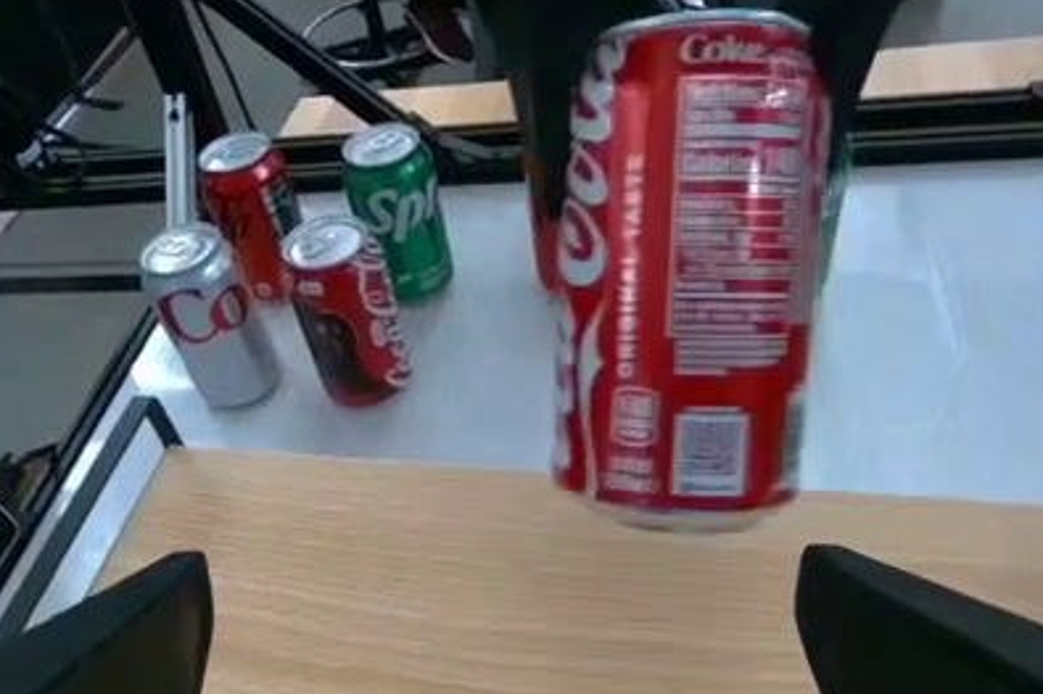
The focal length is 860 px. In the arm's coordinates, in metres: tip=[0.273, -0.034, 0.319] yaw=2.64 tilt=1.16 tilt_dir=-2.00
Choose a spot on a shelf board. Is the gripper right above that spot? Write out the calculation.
Shelf board: at (450, 671)
Spot straight below the gripper: below the picture
Gap right in the picture ≈ -0.027 m
Gap up in the picture ≈ 0.096 m
Picture right, in the arm's axes = (cos(yaw), sin(yaw)) = (cos(2.64), sin(2.64)) = (-0.877, 0.481)
Picture up, in the arm's axes = (-sin(yaw), cos(yaw)) = (-0.481, -0.877)
Move = gap right * picture right + gap up * picture up = -0.027 * (-0.877, 0.481) + 0.096 * (-0.481, -0.877) = (-0.022, -0.097) m
Goal = tip + move = (0.273, -0.034) + (-0.022, -0.097) = (0.251, -0.131) m
Length of the move = sqrt((-0.022)^2 + (-0.097)^2) = 0.099 m
Lined up (within 0.02 m)? 0.099 >= 0.02, so no
